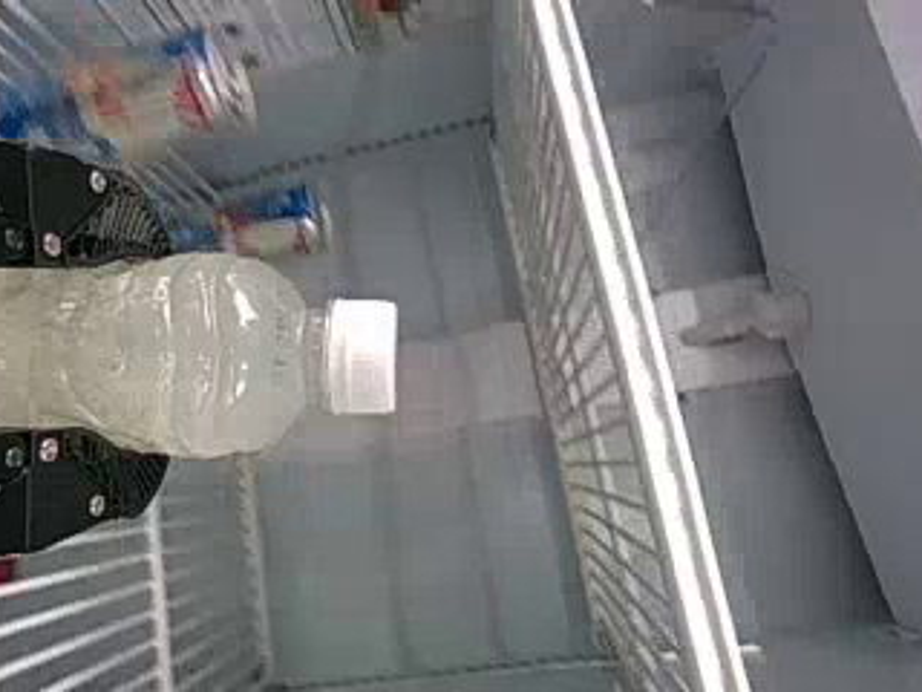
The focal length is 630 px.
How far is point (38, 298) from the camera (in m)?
0.143
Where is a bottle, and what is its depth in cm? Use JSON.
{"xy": [174, 353], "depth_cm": 14.3}
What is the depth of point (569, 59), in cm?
23.0
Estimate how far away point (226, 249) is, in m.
0.445
